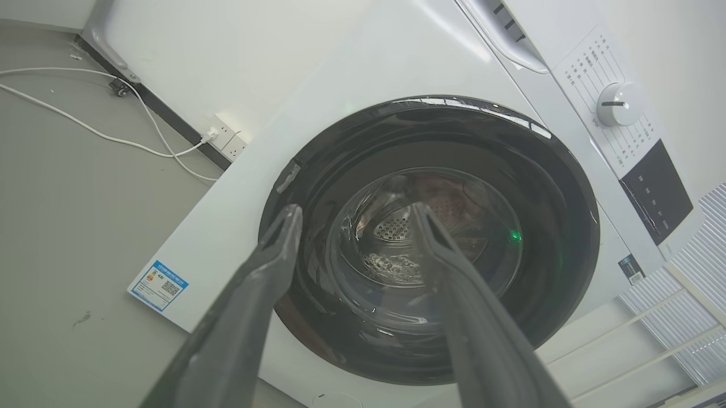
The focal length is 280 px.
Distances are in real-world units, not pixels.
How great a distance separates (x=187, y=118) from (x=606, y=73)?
1.19 meters

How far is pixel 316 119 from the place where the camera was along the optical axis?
36.0 cm

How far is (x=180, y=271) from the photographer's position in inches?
19.05

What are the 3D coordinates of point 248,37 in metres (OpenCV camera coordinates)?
(-0.368, -0.517, 0.891)

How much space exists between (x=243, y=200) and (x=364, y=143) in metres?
0.20

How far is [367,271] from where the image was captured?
1.671ft

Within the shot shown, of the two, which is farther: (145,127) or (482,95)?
(145,127)

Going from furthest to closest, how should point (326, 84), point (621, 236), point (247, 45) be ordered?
1. point (247, 45)
2. point (621, 236)
3. point (326, 84)

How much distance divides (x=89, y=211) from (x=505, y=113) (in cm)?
83.0

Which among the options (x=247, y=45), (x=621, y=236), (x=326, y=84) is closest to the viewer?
(x=326, y=84)

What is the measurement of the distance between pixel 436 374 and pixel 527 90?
0.48 m

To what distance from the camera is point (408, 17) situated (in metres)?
0.31

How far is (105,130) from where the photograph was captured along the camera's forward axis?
779mm

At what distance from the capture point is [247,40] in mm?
896

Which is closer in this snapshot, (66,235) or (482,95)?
(482,95)

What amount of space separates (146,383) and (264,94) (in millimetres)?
853

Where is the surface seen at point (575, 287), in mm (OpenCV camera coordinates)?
(320, 136, 407)

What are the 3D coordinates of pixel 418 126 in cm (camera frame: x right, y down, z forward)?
(6.9, -8.5, 34.0)

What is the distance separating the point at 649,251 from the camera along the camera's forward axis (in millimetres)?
454

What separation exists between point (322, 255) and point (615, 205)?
463 mm

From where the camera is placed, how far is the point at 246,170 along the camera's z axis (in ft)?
1.30

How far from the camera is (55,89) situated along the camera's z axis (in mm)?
735

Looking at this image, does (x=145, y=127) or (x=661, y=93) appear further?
(x=145, y=127)
